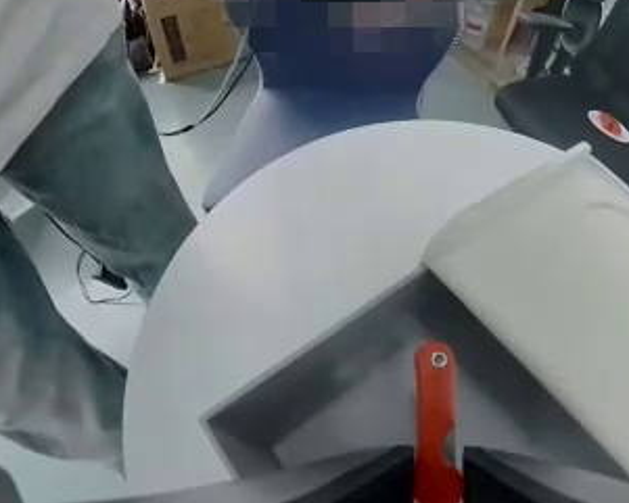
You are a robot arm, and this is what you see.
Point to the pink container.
Not found.

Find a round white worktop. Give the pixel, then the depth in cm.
(270, 218), 23.7 centimeters

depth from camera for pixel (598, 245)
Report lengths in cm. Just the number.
10.9

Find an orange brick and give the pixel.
Not in view.

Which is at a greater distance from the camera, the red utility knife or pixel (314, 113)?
pixel (314, 113)

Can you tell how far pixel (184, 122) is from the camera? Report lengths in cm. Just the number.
157.5

